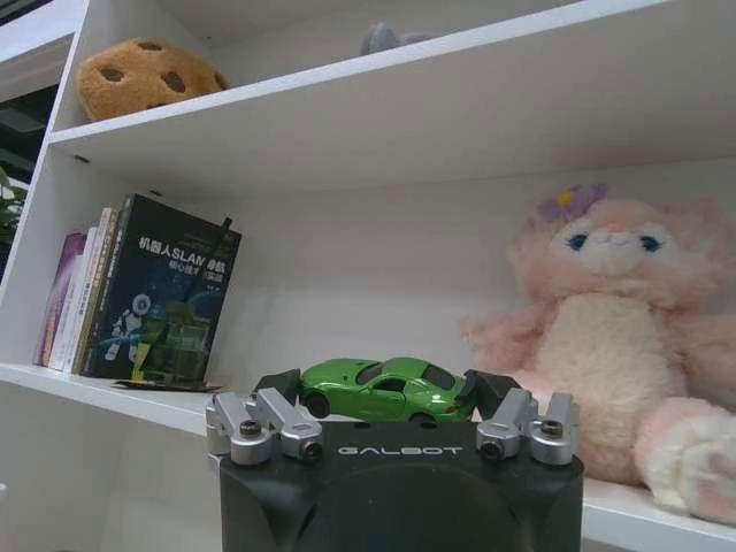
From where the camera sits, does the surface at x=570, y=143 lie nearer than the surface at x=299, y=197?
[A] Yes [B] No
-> [A] Yes
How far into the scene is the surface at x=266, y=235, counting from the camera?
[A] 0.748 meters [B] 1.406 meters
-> [A] 0.748 meters
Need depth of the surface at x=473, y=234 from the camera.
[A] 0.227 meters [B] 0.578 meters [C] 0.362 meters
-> [B] 0.578 meters
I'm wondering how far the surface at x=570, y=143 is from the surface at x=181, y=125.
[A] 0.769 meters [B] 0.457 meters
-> [B] 0.457 meters
